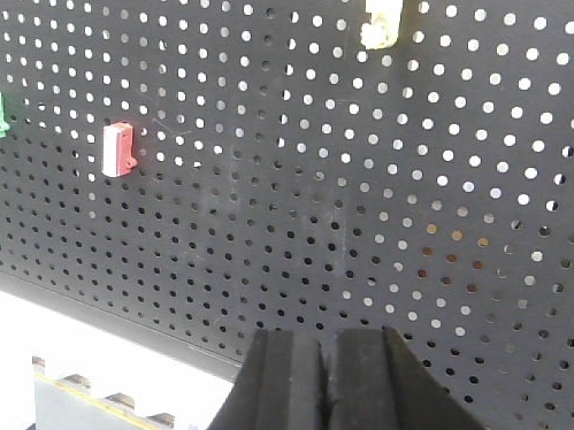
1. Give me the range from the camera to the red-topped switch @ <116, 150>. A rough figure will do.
41 cm.
